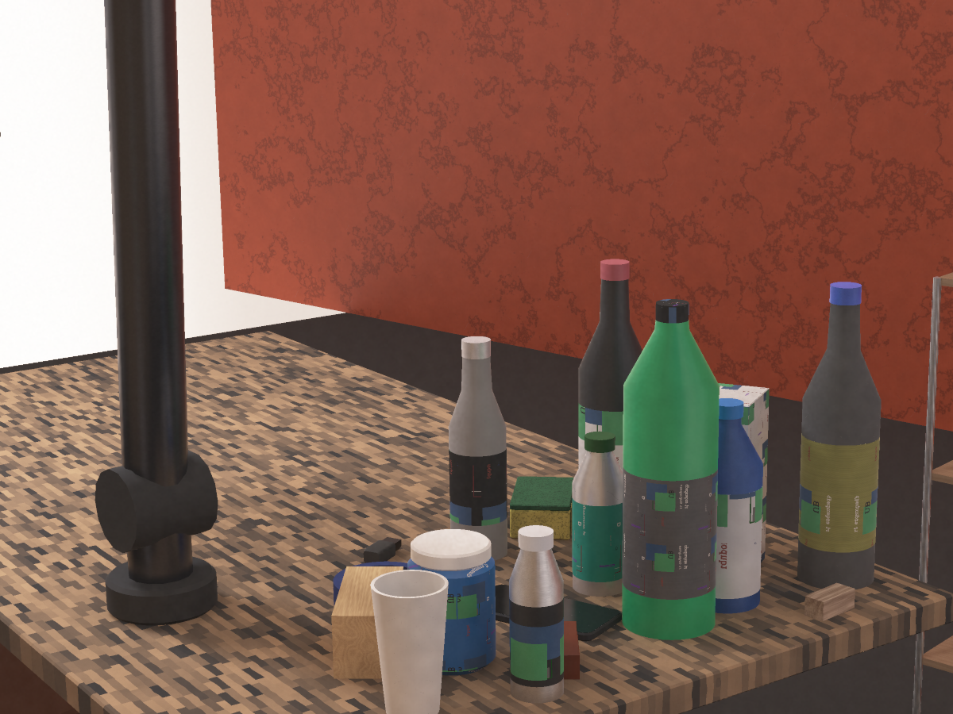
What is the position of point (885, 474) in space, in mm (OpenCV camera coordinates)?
(1086, 311, 4879)

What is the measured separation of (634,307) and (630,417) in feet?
14.05

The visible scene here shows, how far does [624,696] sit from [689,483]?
207 mm

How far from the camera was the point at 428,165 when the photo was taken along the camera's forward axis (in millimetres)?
6424

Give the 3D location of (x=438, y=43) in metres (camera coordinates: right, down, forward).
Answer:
(-0.129, -1.074, 6.281)

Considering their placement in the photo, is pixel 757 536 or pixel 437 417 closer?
pixel 757 536

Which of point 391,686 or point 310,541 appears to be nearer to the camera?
point 391,686

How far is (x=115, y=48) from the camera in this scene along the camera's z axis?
5.341 ft

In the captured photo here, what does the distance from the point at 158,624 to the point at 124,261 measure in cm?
35.2

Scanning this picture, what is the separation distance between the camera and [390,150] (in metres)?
6.54

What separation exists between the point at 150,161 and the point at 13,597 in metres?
0.48

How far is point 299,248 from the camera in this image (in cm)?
695.9

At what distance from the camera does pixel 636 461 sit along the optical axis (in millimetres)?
1677

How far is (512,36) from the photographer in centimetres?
605.6

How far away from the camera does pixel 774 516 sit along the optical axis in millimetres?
4560

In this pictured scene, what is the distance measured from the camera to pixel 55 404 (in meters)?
2.53

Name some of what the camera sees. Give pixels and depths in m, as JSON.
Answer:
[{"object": "cup", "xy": [410, 638], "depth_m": 1.517}, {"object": "block", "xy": [829, 601], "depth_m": 1.743}]

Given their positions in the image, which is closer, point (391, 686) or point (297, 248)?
point (391, 686)
